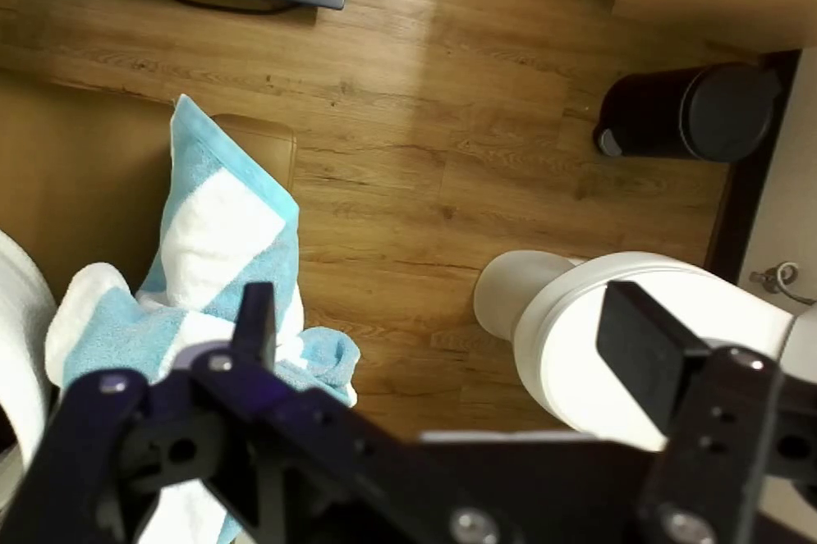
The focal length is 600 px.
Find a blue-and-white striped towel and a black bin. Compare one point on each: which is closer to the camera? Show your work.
Blue-and-white striped towel: at (226, 224), depth ≈ 63.8 cm
Black bin: at (687, 114), depth ≈ 120.4 cm
Compare the depths: 63.8 < 120.4
Closer: blue-and-white striped towel
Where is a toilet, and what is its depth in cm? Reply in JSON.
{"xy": [563, 346], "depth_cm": 105.7}
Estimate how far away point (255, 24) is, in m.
1.247
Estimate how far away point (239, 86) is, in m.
1.267
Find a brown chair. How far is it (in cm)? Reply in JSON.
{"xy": [5, 142], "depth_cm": 78.4}
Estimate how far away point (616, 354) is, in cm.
15.4
